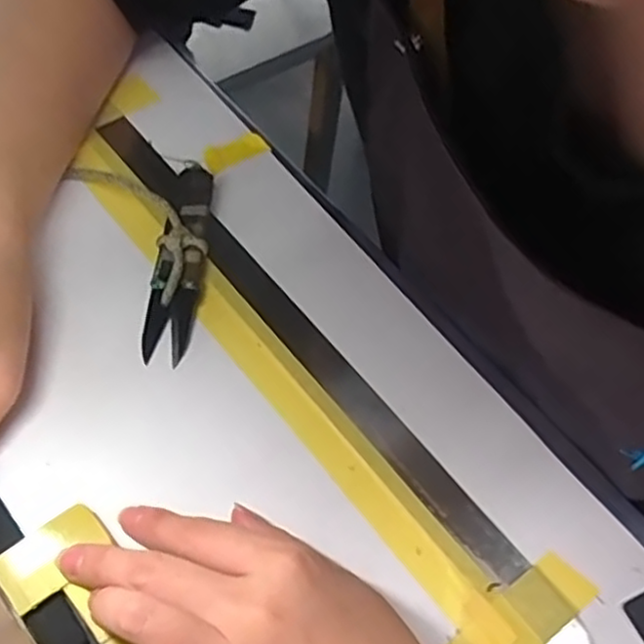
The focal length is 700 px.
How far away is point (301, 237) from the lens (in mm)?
364

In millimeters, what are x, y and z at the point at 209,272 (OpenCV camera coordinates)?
(-55, -23, 338)

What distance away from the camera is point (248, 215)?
0.370 m

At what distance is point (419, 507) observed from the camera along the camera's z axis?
0.287m

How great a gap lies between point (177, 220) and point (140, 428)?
108 millimetres

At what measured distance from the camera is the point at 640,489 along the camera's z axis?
0.945 feet

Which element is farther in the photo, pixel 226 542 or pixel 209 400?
pixel 209 400

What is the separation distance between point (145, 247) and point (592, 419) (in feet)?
0.719

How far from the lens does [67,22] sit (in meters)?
0.360

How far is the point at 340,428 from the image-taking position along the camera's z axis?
30.6cm

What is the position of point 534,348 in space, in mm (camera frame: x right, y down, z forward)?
(84, 12, 287)

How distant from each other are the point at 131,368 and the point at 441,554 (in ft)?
0.516

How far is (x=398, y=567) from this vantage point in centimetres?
27.3

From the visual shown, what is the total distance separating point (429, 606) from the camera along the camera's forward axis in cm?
26.4

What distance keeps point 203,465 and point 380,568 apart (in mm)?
86

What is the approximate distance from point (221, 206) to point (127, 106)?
0.084m

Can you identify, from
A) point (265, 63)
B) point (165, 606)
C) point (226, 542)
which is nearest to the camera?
point (165, 606)

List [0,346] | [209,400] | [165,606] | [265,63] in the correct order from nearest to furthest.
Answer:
[165,606], [0,346], [209,400], [265,63]

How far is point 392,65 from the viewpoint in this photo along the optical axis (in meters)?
0.297

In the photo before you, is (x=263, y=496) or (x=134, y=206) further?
(x=134, y=206)

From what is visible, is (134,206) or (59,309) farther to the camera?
(134,206)

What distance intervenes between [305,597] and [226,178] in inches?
9.40

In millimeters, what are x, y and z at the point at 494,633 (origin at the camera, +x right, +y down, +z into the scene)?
(66, 120, 259)
